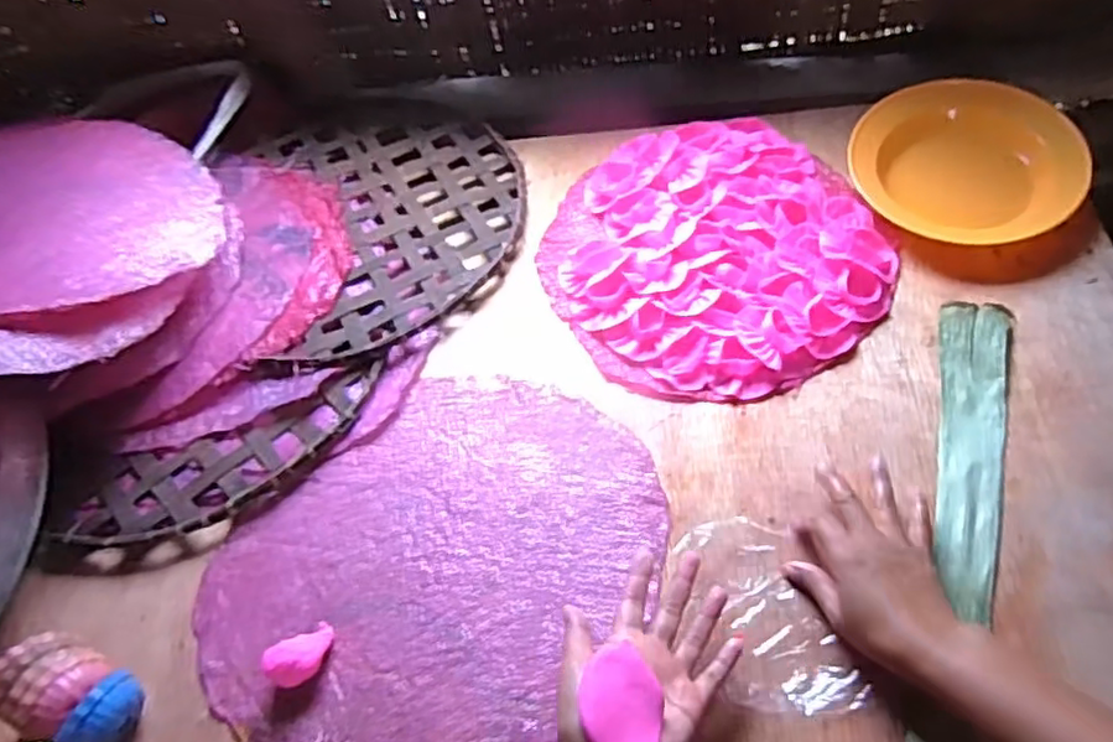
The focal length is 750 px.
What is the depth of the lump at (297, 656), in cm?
54.1
